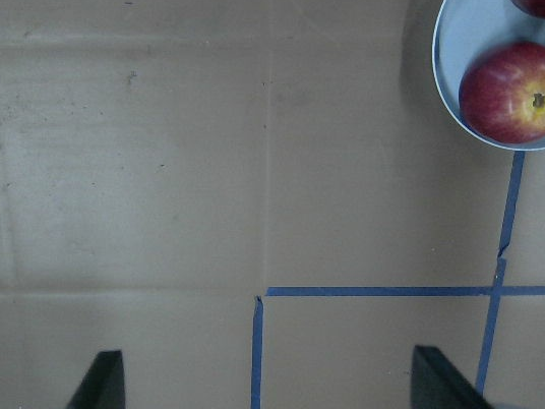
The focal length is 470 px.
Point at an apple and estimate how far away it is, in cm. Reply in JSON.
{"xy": [506, 84], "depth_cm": 34.8}
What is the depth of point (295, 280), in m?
0.461
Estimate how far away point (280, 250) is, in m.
0.453
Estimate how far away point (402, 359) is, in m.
0.487
